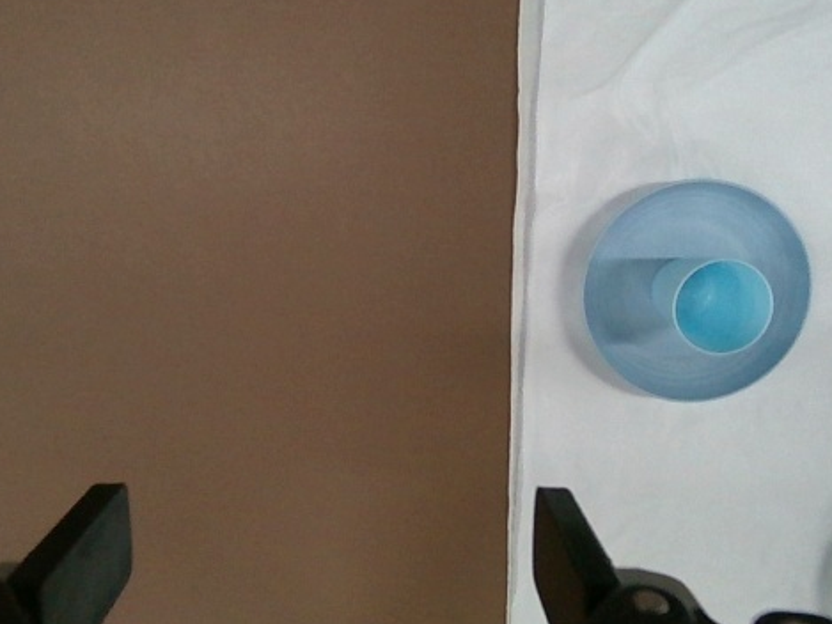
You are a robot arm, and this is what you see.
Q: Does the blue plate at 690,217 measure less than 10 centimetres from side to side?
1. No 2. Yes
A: 1
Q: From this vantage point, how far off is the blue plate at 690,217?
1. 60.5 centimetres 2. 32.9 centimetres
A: 1
